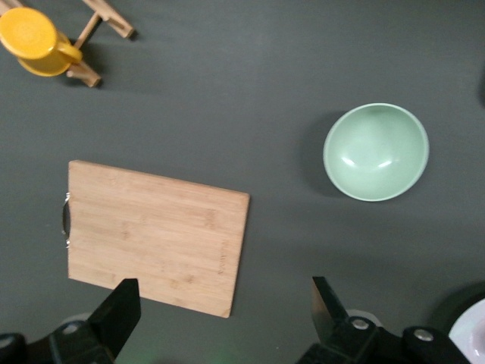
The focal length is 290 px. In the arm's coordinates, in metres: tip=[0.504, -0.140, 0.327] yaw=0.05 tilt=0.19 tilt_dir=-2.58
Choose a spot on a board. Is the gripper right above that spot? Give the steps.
Board: at (169, 233)
Going straight down, the gripper lands at: (272, 185)
Gap right in the picture ~ -0.181 m
Gap up in the picture ~ -0.085 m
Picture right, in the arm's axes = (cos(yaw), sin(yaw)) = (cos(0.05), sin(0.05)) = (0.999, 0.050)
Picture up, in the arm's axes = (-sin(yaw), cos(yaw)) = (-0.050, 0.999)
Move = gap right * picture right + gap up * picture up = -0.181 * (0.999, 0.050) + (-0.085) * (-0.050, 0.999) = (-0.177, -0.094) m
Target = tip + move = (0.504, -0.140) + (-0.177, -0.094) = (0.327, -0.234) m
Length of the move = sqrt((-0.177)**2 + (-0.094)**2) = 0.200 m
Lined up (within 0.02 m)? 0.200 >= 0.02, so no
